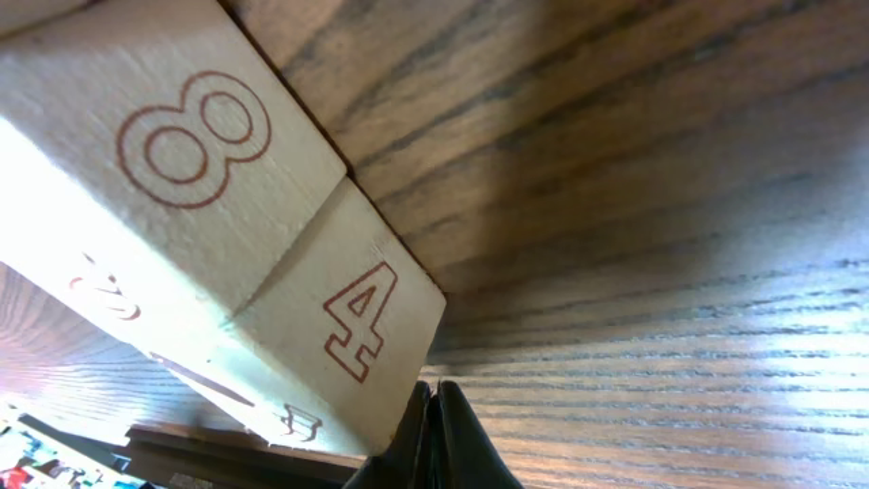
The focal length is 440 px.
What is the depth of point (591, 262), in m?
0.065
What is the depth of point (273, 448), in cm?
22.1
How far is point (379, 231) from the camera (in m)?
0.071
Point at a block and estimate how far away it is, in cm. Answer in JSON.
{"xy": [308, 366], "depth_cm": 5.7}
